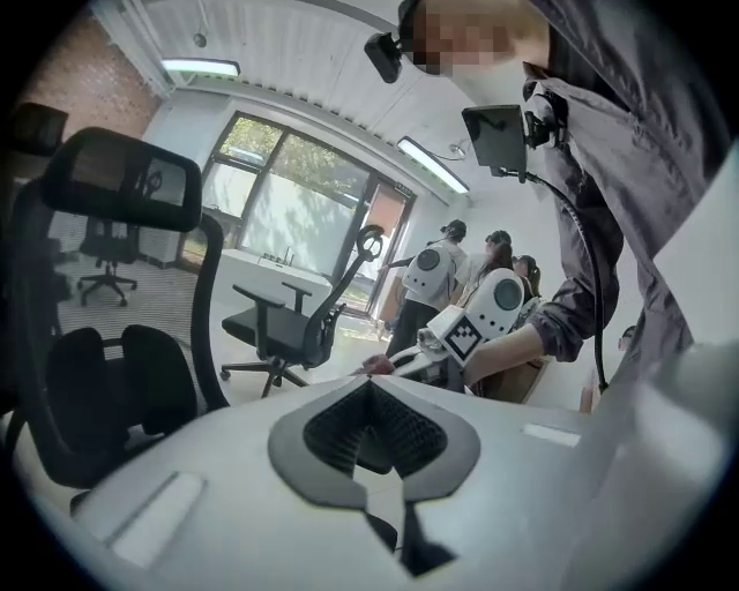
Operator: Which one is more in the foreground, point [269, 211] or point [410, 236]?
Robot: point [269, 211]
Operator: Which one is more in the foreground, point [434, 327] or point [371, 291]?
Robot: point [434, 327]
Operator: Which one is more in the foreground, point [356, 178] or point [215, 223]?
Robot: point [215, 223]
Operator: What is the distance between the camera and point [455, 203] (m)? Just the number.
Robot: 3.00
